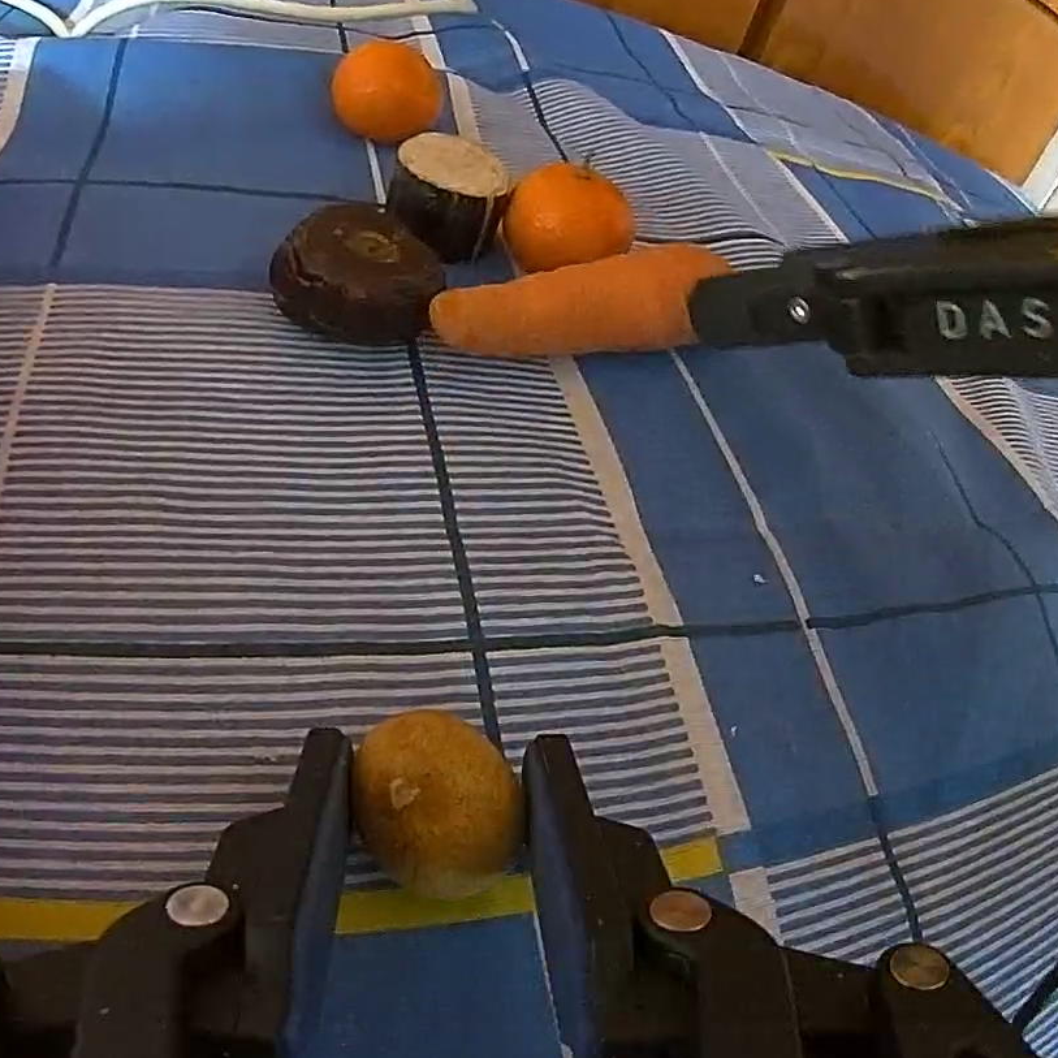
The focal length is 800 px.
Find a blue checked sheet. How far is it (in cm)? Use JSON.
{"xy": [841, 634], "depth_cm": 16.5}
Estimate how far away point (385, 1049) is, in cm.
10.0
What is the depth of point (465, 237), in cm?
21.3
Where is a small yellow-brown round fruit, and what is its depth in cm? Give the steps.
Location: (436, 798)
Edge pixels: (368, 732), (502, 873)
Size in pixels = √((502 - 368)² + (873 - 732)²) = 195 px
True size ≈ 2.8 cm
Distance from the camera = focal length × true size / size in pixels = 800 × 2.8 / 195 = 11.5 cm
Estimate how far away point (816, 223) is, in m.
0.303
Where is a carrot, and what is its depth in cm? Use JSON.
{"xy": [623, 298], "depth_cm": 18.8}
